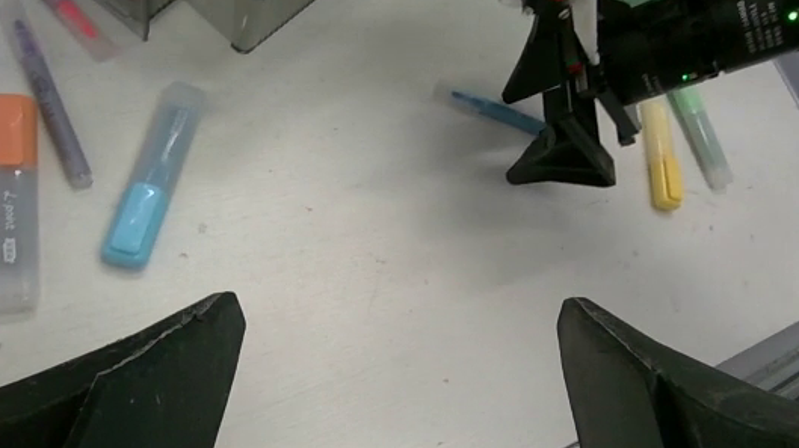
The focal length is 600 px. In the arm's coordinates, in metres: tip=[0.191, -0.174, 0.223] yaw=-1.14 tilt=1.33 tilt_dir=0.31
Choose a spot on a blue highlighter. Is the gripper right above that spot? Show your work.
Blue highlighter: at (151, 177)
Going straight down, the gripper lands at: (247, 414)
Error right in the picture ~ -0.070 m
Error up in the picture ~ 0.123 m
Picture right, in the arm's axes = (cos(yaw), sin(yaw)) = (cos(-1.14), sin(-1.14)) = (0.418, -0.909)
Picture up, in the arm's axes = (-sin(yaw), cos(yaw)) = (0.909, 0.418)
Move = error right * picture right + error up * picture up = -0.070 * (0.418, -0.909) + 0.123 * (0.909, 0.418) = (0.083, 0.115) m
New position = tip + move = (0.191, -0.174) + (0.083, 0.115) = (0.274, -0.059) m
Length of the move = sqrt(0.083**2 + 0.115**2) = 0.142 m
Lined up (within 0.02 m)? 0.142 >= 0.02, so no
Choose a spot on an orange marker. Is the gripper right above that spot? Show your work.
Orange marker: at (9, 199)
Going straight down, the gripper lands at: (247, 414)
Error right in the picture ~ -0.134 m
Error up in the picture ~ 0.097 m
Picture right, in the arm's axes = (cos(yaw), sin(yaw)) = (cos(-1.14), sin(-1.14)) = (0.418, -0.909)
Picture up, in the arm's axes = (-sin(yaw), cos(yaw)) = (0.909, 0.418)
Move = error right * picture right + error up * picture up = -0.134 * (0.418, -0.909) + 0.097 * (0.909, 0.418) = (0.032, 0.162) m
New position = tip + move = (0.191, -0.174) + (0.032, 0.162) = (0.223, -0.012) m
Length of the move = sqrt(0.032**2 + 0.162**2) = 0.165 m
Lined up (within 0.02 m)? 0.165 >= 0.02, so no
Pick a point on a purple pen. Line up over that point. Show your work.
Purple pen: at (50, 112)
Going straight down, the gripper lands at: (247, 414)
Error right in the picture ~ -0.129 m
Error up in the picture ~ 0.153 m
Picture right, in the arm's axes = (cos(yaw), sin(yaw)) = (cos(-1.14), sin(-1.14)) = (0.418, -0.909)
Picture up, in the arm's axes = (-sin(yaw), cos(yaw)) = (0.909, 0.418)
Move = error right * picture right + error up * picture up = -0.129 * (0.418, -0.909) + 0.153 * (0.909, 0.418) = (0.085, 0.181) m
New position = tip + move = (0.191, -0.174) + (0.085, 0.181) = (0.276, 0.007) m
Length of the move = sqrt(0.085**2 + 0.181**2) = 0.200 m
Lined up before moving (within 0.02 m)? 0.200 >= 0.02, so no
